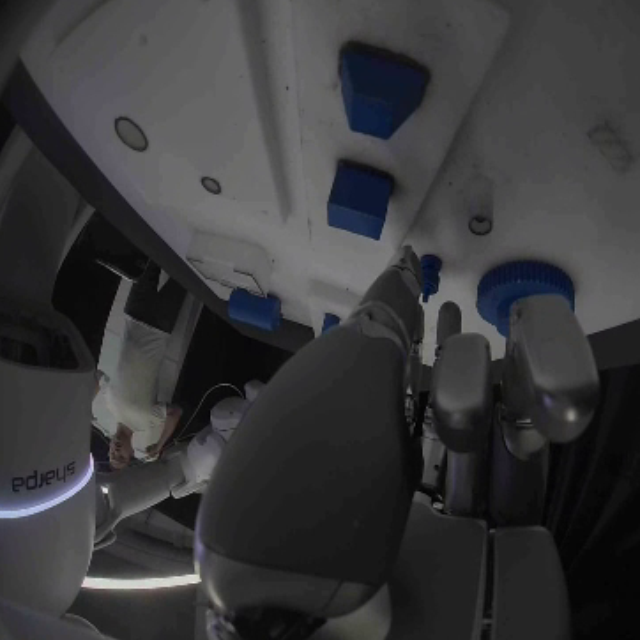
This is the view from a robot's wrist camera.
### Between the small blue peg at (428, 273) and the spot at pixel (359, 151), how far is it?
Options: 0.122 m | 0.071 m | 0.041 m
0.071 m

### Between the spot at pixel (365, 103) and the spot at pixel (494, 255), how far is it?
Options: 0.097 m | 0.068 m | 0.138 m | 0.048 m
0.097 m

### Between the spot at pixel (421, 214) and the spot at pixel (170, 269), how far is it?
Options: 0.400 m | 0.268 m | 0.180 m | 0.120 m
0.400 m

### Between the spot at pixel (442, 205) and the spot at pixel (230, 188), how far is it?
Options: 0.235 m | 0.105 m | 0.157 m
0.105 m

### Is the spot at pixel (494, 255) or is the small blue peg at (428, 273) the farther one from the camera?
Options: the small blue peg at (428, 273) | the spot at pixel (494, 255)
the small blue peg at (428, 273)

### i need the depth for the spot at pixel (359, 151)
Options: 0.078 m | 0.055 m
0.078 m

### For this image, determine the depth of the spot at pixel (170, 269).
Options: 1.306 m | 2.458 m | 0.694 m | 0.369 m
0.369 m

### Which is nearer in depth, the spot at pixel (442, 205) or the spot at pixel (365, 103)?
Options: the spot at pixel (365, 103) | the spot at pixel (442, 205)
the spot at pixel (365, 103)

